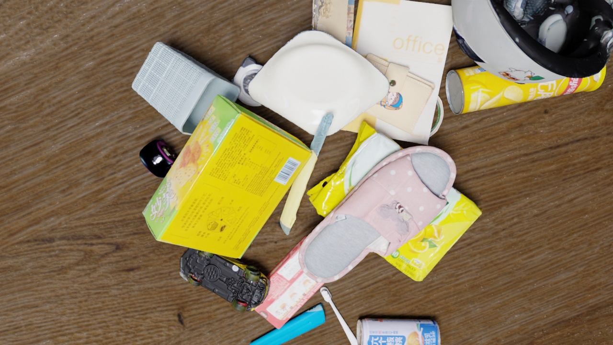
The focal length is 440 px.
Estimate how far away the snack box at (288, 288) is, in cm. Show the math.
Edge pixels: (305, 237), (277, 328)
Real size across the view ≈ 16.1 cm
Apparent size = √((305 − 277)² + (328 − 237)²) = 95 px
Distance from the camera = focal length × real size / apparent size = 440 × 16.1 / 95 = 74.6 cm
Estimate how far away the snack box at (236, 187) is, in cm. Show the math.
Edge pixels: (267, 120), (184, 247)
Real size across the view ≈ 22.0 cm
Apparent size = √((267 − 184)² + (247 − 120)²) = 152 px
Distance from the camera = focal length × real size / apparent size = 440 × 22.0 / 152 = 63.7 cm
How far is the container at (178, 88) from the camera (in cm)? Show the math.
Edge pixels: (152, 48), (235, 101)
Real size across the view ≈ 14.1 cm
Apparent size = √((235 − 152)² + (101 − 48)²) = 98 px
Distance from the camera = focal length × real size / apparent size = 440 × 14.1 / 98 = 63.3 cm
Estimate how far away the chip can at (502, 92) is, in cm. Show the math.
Edge pixels: (446, 94), (605, 67)
Real size across the view ≈ 24.5 cm
Apparent size = √((605 − 446)² + (94 − 67)²) = 161 px
Distance from the camera = focal length × real size / apparent size = 440 × 24.5 / 161 = 67.0 cm
